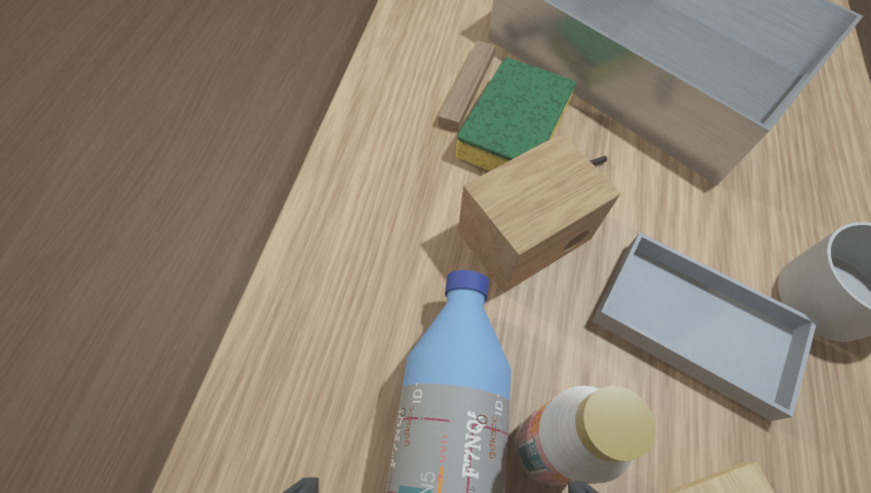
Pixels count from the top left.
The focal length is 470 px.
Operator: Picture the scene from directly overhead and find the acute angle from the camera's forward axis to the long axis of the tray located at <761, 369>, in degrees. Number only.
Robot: 60
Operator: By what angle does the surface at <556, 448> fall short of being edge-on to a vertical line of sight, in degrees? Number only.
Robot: 19
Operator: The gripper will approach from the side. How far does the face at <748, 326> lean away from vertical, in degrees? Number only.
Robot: 90
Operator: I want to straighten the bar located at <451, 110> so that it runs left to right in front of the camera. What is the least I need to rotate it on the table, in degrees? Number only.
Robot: 69
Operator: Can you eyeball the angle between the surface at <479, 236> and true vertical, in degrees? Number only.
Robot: 0
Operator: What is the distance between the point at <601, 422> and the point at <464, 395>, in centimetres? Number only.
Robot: 8.5
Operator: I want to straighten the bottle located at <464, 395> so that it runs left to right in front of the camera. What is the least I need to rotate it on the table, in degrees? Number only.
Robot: 83
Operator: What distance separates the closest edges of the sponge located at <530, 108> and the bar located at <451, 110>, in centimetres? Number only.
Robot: 1.0
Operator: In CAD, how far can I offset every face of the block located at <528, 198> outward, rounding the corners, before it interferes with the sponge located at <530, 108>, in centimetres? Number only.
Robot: 0.5
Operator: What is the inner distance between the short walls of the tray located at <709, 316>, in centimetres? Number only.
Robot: 12.8
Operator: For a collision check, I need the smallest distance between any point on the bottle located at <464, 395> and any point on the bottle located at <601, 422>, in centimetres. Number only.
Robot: 1.0
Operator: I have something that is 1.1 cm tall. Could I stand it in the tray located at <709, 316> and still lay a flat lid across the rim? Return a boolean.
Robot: True
